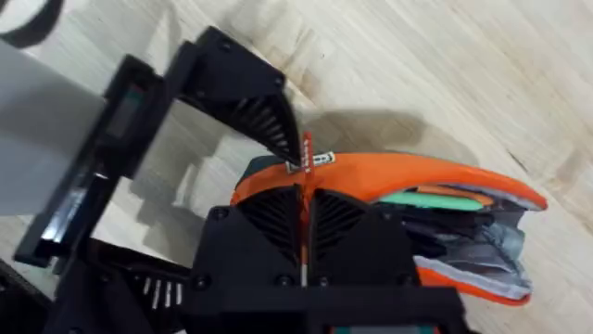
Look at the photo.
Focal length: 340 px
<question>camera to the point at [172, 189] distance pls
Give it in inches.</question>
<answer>approximately 11.7 in</answer>
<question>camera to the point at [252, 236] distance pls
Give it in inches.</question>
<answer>approximately 5.9 in</answer>
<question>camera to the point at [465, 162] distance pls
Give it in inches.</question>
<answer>approximately 12.1 in</answer>
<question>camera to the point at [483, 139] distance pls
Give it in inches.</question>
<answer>approximately 12.0 in</answer>
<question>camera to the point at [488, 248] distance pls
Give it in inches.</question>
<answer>approximately 10.9 in</answer>
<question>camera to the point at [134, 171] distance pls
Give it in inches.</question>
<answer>approximately 6.3 in</answer>
